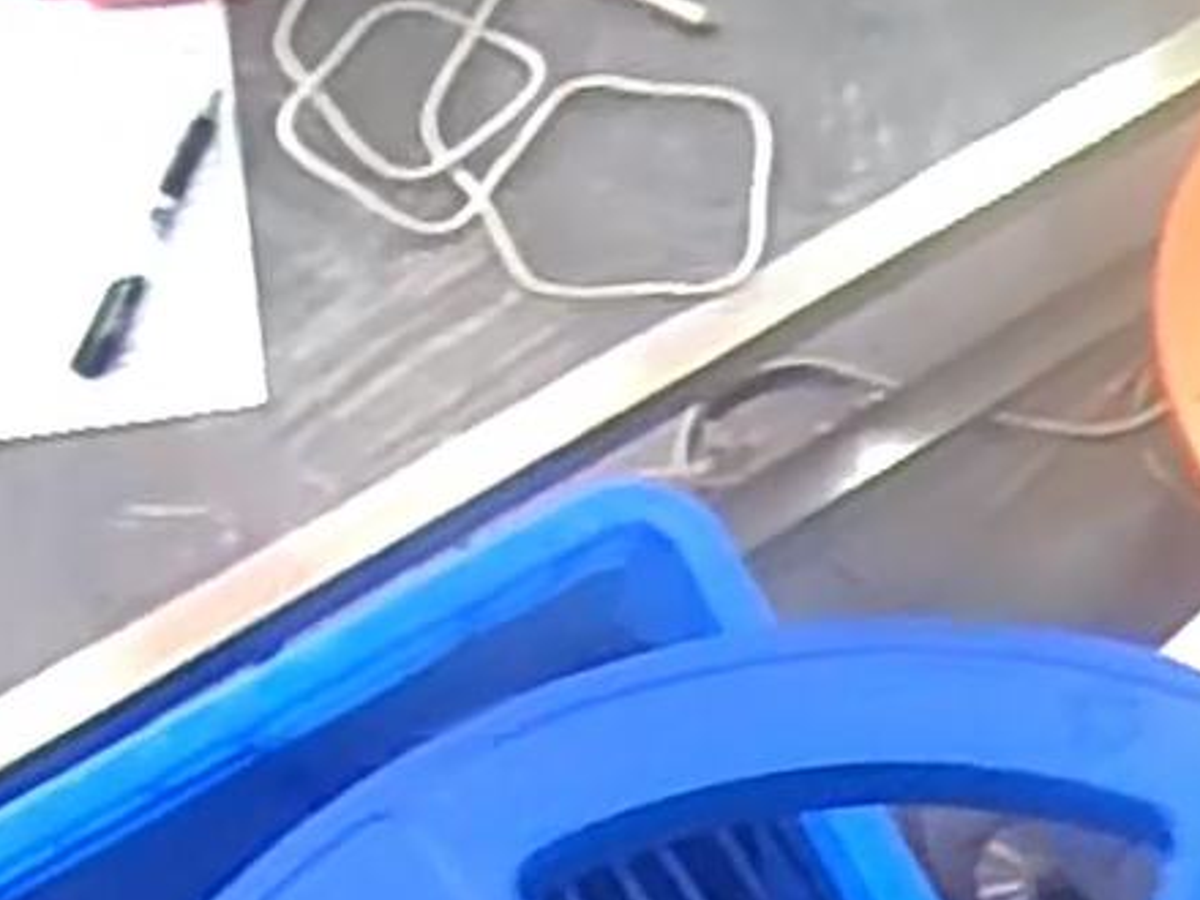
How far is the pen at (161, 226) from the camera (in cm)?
87.3
